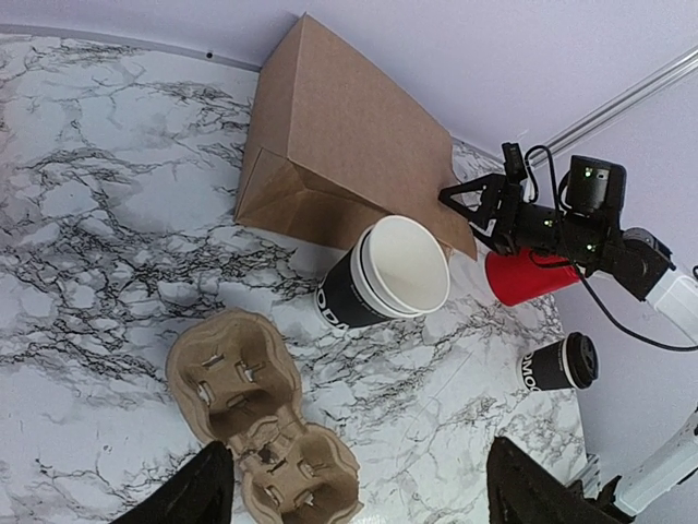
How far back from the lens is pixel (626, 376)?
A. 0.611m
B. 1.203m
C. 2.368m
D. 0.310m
A. 0.611m
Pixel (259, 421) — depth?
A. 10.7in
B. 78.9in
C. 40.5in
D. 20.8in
A. 10.7in
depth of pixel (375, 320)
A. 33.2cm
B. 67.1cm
A. 33.2cm
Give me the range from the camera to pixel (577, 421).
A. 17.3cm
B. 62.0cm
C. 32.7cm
B. 62.0cm
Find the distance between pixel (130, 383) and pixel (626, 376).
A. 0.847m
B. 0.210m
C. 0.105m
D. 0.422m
A. 0.847m
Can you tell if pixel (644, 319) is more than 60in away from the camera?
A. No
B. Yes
A. No
